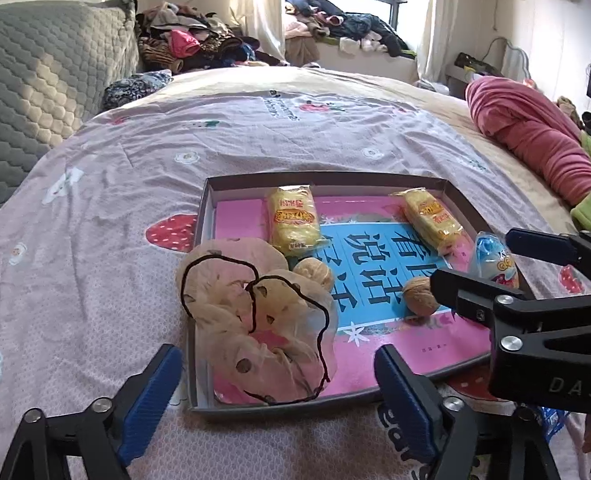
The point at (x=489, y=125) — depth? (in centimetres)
66.3 centimetres
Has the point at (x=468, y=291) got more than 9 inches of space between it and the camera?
no
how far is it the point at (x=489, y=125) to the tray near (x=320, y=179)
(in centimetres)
75.9 centimetres
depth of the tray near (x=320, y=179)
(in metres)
0.304 metres
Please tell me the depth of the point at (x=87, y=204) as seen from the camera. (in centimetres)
28.2 centimetres
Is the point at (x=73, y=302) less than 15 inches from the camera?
yes
